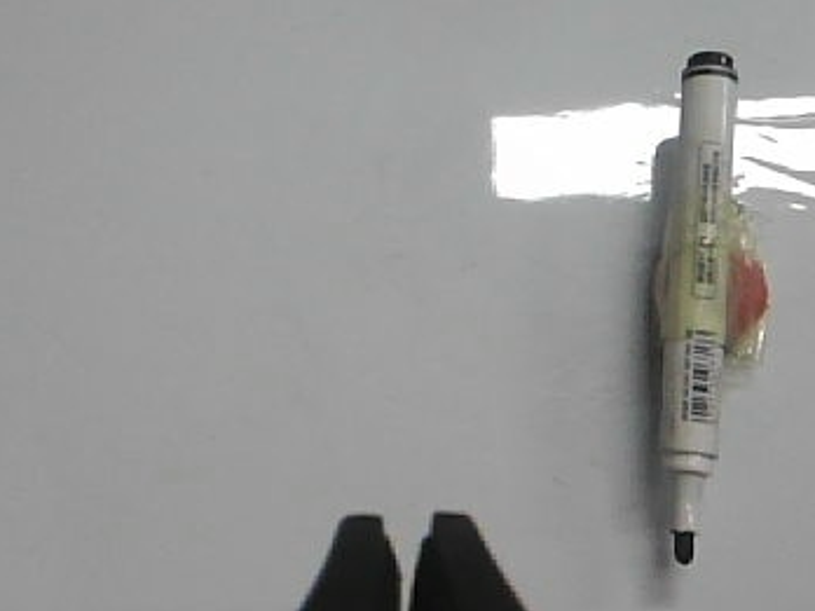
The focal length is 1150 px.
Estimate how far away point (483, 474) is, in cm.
32.1
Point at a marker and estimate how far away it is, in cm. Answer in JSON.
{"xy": [696, 232], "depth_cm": 32.7}
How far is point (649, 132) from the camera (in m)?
0.359
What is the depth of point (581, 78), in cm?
36.6
